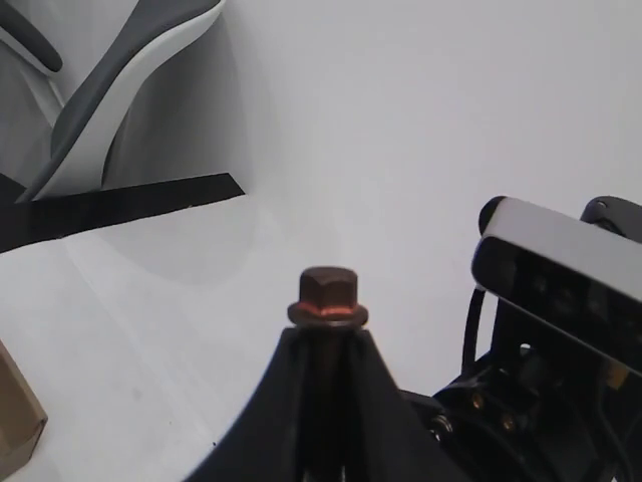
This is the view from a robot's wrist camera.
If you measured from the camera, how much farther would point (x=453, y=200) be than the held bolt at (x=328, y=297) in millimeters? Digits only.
456

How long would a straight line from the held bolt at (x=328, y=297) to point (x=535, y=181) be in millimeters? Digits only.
468

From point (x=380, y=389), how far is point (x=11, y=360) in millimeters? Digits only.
356

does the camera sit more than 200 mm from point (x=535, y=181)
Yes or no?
yes

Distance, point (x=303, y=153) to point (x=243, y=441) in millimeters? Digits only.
586

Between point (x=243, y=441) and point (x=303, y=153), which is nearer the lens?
point (x=243, y=441)

